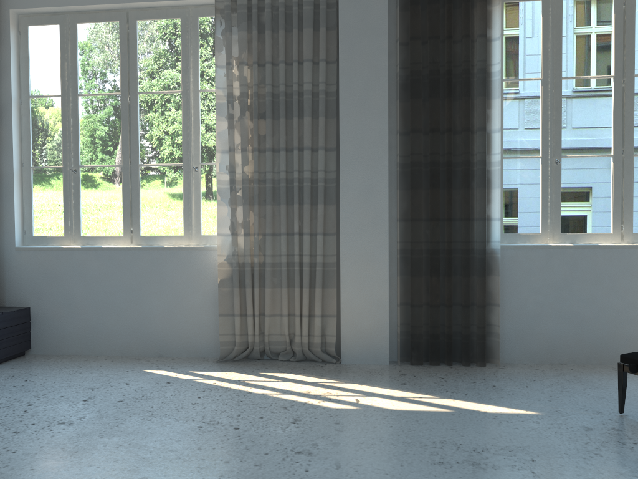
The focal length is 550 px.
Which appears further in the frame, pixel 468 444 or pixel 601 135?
pixel 601 135

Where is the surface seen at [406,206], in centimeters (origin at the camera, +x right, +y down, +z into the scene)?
(69, -32, 433)

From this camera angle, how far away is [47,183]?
15.7 ft

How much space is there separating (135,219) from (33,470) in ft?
8.47

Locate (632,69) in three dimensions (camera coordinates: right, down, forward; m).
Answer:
(2.40, -1.35, 4.23)

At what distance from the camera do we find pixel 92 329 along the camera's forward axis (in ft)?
15.3

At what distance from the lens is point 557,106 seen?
4.30 metres

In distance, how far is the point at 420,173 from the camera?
13.8 feet

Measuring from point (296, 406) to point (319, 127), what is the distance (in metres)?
2.13

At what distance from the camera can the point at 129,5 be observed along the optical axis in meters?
4.59

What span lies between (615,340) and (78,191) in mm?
4515

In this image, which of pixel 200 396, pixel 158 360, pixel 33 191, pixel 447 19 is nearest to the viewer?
pixel 200 396

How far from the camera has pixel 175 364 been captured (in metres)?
4.34

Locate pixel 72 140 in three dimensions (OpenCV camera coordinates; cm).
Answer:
(-211, -91, 473)

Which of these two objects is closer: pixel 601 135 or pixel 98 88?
pixel 601 135

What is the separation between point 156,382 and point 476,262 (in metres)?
2.52

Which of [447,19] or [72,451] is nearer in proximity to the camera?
[72,451]

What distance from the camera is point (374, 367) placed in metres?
4.20

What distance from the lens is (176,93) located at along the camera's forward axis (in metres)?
4.62

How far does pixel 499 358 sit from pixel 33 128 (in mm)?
4303

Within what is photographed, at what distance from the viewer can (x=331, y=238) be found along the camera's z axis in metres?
4.35

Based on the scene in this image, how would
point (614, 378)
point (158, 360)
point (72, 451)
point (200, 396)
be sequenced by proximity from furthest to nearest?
point (158, 360) → point (614, 378) → point (200, 396) → point (72, 451)

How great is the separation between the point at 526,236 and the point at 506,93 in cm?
114
